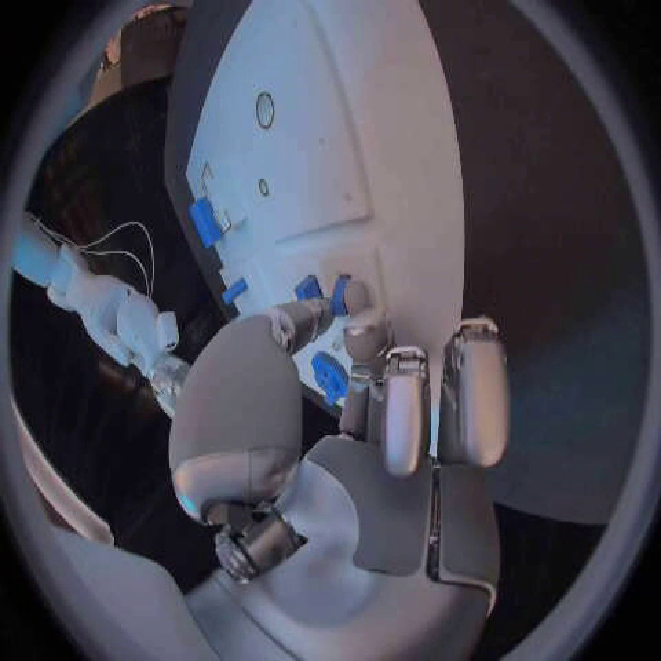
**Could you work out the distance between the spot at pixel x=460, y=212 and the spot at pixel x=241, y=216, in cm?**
20 centimetres

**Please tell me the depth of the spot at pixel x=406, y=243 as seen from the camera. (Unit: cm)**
10 centimetres

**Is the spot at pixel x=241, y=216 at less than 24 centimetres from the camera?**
Yes

